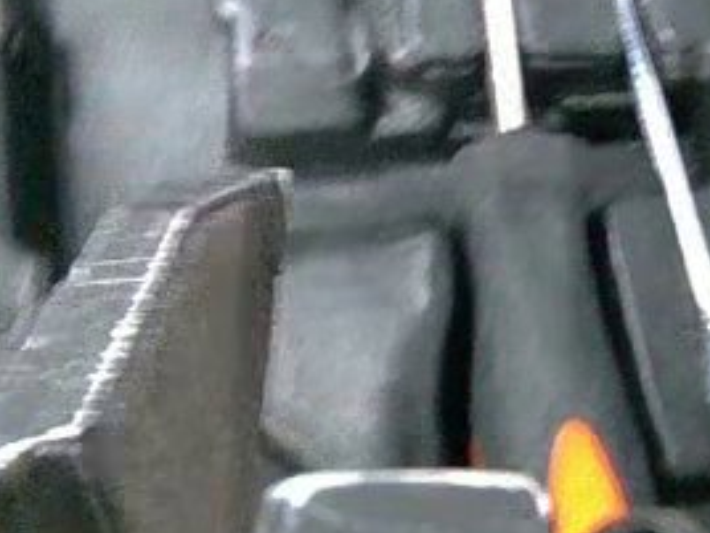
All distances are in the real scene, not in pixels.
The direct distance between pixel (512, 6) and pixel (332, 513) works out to 10.5 cm.
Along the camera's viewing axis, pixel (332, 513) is 5.8 cm out.
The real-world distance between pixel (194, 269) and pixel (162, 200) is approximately 1.1 cm.
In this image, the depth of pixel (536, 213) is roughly 13.6 cm.
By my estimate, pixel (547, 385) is 12.7 cm from the camera.
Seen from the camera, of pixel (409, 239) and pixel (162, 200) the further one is pixel (409, 239).
